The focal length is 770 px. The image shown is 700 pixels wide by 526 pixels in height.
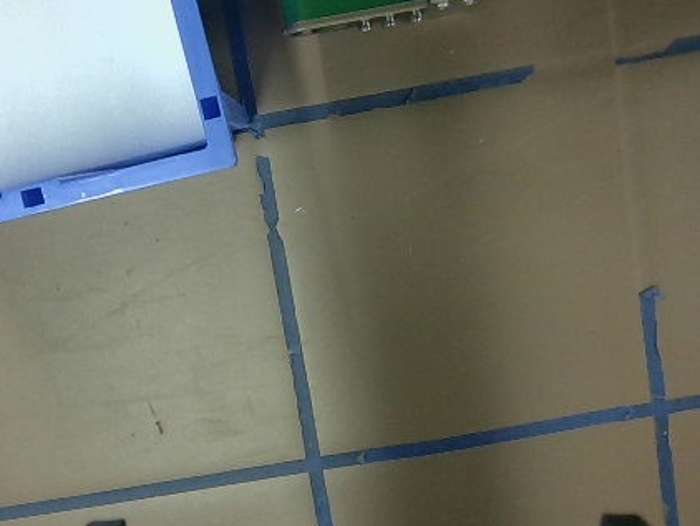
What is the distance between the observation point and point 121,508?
0.545 meters

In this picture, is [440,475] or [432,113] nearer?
[432,113]

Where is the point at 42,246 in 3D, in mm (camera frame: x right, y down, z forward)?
(-210, -11, 511)

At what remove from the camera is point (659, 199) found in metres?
0.521

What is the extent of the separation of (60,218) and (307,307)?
17.8 centimetres

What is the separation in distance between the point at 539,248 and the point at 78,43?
32.9 centimetres

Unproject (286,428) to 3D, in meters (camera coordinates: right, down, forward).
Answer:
(-0.045, 0.117, 0.539)

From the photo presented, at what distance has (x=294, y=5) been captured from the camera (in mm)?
420

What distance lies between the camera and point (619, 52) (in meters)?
0.504

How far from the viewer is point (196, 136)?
48.6 cm

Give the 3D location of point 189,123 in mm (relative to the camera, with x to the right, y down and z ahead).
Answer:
(-102, -89, 485)

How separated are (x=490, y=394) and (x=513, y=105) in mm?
196

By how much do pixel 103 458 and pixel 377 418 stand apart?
0.197 meters

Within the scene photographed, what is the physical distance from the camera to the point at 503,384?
539 mm

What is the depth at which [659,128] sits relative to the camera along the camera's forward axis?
513mm

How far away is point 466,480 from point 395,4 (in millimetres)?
327

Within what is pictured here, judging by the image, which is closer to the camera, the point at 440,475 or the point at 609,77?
the point at 609,77

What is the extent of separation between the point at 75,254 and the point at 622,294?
0.372m

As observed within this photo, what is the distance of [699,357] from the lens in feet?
1.772

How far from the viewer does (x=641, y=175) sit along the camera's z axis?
1.699 ft

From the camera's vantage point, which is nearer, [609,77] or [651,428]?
[609,77]
